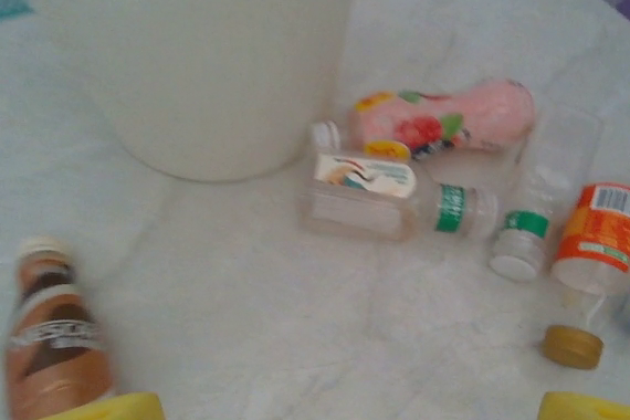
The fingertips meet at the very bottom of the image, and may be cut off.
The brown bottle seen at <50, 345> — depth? 25.6 cm or so.
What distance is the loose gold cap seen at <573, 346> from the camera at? It's about 31.3 cm away.
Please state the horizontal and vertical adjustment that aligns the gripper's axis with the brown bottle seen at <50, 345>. In the tool frame, pointing the fingers straight at the brown bottle seen at <50, 345> calls for a shift of 17.7 cm left and 9.0 cm down.
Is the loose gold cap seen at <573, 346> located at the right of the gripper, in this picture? yes
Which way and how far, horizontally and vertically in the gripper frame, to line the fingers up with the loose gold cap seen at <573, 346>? Move the gripper 16.3 cm right and 12.7 cm down.
